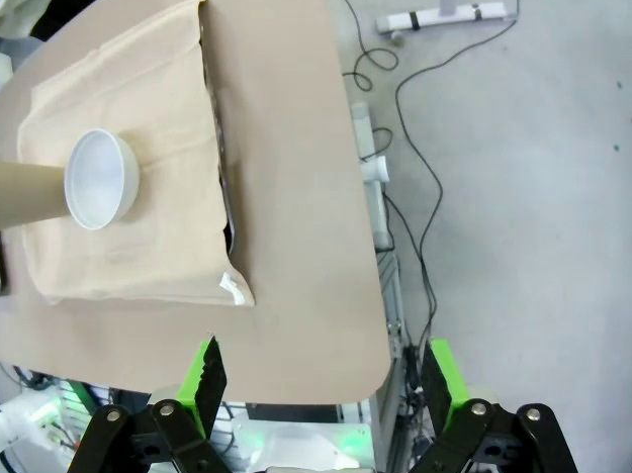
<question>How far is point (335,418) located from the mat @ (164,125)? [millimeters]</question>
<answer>Somewhere around 471 millimeters.</answer>
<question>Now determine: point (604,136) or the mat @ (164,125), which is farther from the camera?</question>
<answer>Point (604,136) is farther.</answer>
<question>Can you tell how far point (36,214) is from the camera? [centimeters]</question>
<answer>It's 36 centimeters away.</answer>
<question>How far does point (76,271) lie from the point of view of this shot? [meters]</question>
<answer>0.44 meters from the camera.</answer>
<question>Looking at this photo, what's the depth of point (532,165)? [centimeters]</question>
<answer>Around 105 centimeters.</answer>
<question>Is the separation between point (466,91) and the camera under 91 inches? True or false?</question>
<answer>true</answer>
